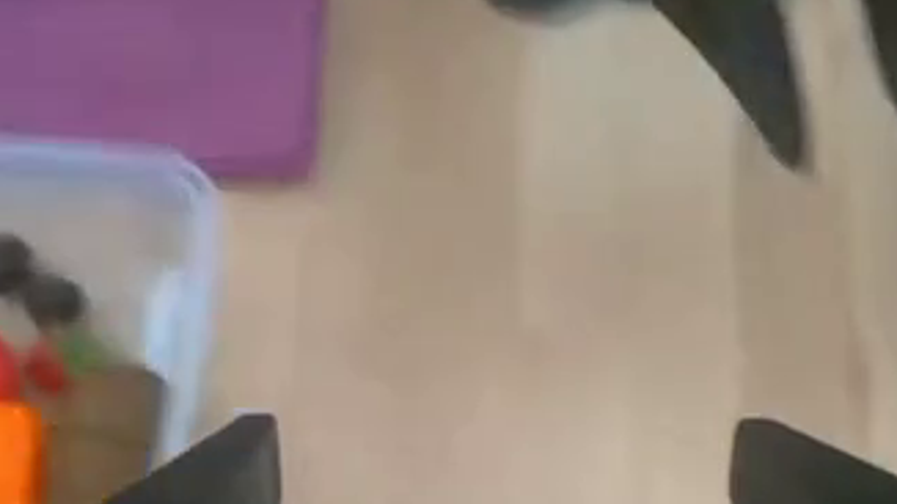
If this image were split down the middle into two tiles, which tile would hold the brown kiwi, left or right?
left

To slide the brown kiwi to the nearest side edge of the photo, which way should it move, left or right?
left

